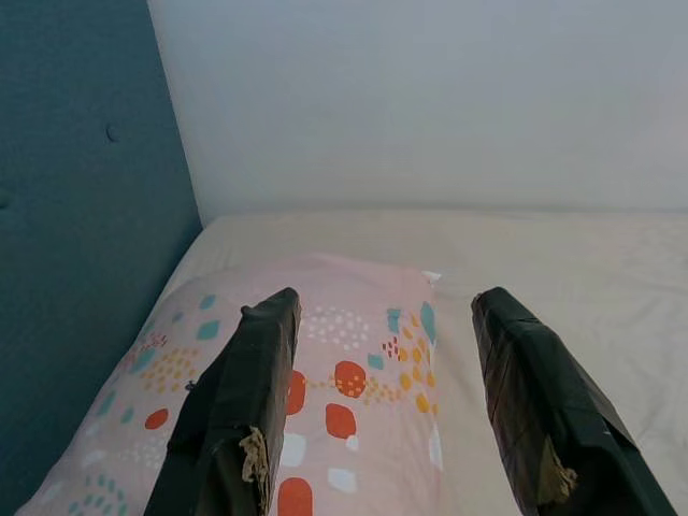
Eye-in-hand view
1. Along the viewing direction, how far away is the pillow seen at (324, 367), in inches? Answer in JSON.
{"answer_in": 14.6}
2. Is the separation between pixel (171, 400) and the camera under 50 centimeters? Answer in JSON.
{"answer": true}
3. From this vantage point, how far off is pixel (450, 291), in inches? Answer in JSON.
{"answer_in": 26.4}
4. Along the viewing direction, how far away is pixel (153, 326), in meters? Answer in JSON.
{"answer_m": 0.469}
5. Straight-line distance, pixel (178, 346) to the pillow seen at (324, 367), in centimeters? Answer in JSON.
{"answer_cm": 14.1}
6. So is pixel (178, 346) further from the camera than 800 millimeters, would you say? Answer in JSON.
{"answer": false}
